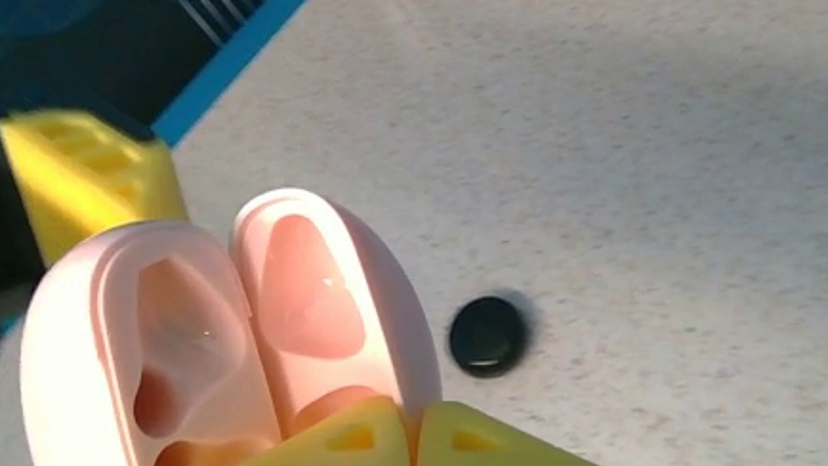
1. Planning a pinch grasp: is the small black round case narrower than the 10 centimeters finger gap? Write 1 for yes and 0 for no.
1
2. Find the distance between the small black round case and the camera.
43.1 centimeters
